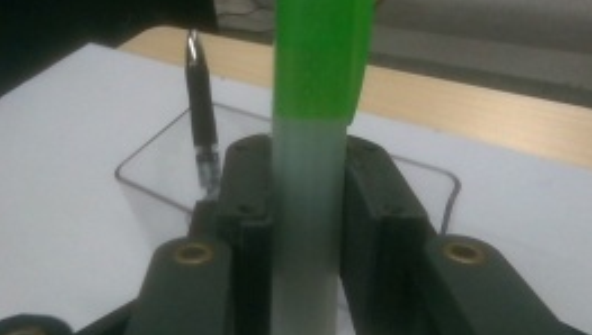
[request] At what distance from the camera does the spot at pixel (97,86) appear?
[reply] 0.459m
[request] Between the spot at pixel (55,313) and the spot at pixel (77,176), which is further from where the shot was taken?
[reply] The spot at pixel (77,176)
[request] What's the depth of the spot at pixel (259,14) in this frame?
[reply] 2.087m
[request] The spot at pixel (178,64) is less than 1m from camera, true?
[reply] Yes
[request] What's the distance to the spot at pixel (575,14) from the camera position?
[reply] 1.832m
[request] How far do you reckon the spot at pixel (178,64) is from the spot at pixel (77,176)?
[reply] 0.202m
[request] Can you tell how far the spot at pixel (563,210) is from the camera?
[reply] 0.298m
[request] How far is the spot at pixel (55,313) away from the spot at pixel (575,14)?
[reply] 2.044m
